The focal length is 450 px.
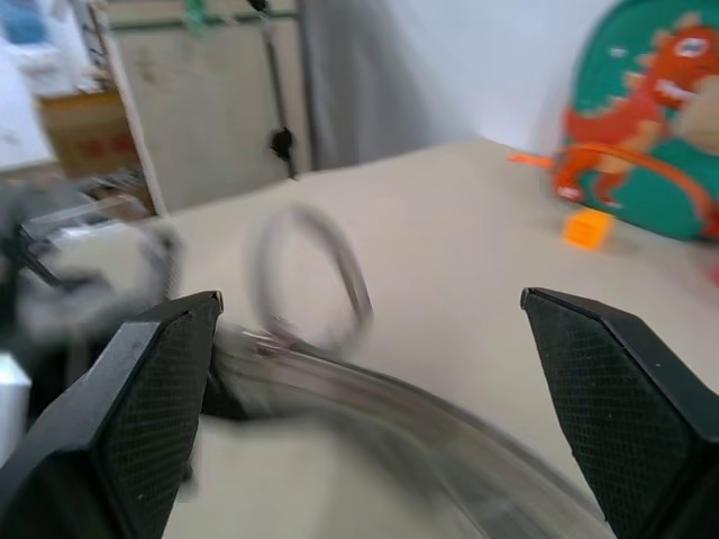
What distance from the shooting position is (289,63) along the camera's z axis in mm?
1063

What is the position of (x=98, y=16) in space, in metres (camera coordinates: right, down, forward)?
(-0.495, -0.496, 0.846)

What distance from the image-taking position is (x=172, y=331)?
78 mm

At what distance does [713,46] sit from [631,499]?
1.773 ft

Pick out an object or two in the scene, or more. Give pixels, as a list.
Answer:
- pouch (383, 432)

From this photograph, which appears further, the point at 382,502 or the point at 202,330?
the point at 382,502

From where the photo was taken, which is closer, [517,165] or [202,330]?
[202,330]

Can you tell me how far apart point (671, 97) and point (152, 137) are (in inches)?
37.40

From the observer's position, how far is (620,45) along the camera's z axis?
0.512 metres

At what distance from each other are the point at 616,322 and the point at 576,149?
58.1 cm

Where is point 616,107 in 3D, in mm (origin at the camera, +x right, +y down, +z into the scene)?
(316, -197, 523)

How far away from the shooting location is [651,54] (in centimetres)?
48.1

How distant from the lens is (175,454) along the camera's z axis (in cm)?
7.5

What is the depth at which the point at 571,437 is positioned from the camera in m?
0.083

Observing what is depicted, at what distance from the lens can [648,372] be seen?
0.064 m

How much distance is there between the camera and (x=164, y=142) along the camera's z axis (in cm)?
100.0

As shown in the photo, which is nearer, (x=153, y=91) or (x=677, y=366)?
(x=677, y=366)

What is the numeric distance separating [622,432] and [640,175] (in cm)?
54.5
